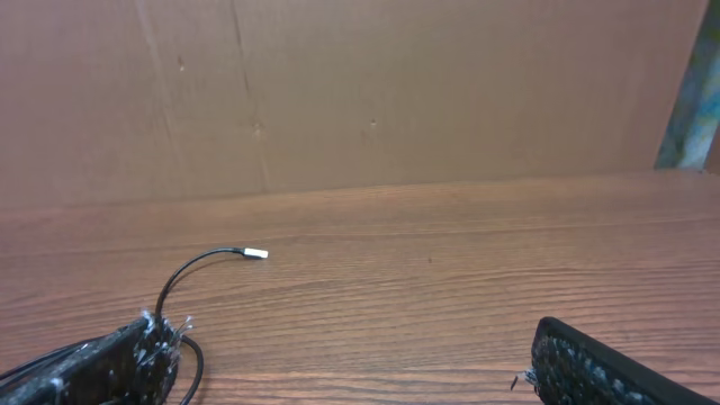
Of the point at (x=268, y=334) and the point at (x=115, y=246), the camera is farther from the point at (x=115, y=246).
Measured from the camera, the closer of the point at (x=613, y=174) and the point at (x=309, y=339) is the point at (x=309, y=339).
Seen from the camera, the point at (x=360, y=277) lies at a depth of 16.3 inches.
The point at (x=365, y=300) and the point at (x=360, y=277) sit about 1.6 inches from each other.
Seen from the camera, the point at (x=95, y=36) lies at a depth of 21.7 inches.
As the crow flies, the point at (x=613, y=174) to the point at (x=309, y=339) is 22.7 inches.
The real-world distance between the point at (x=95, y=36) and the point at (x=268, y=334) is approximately 21.0 inches.
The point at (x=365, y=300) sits 14.9 inches from the camera.
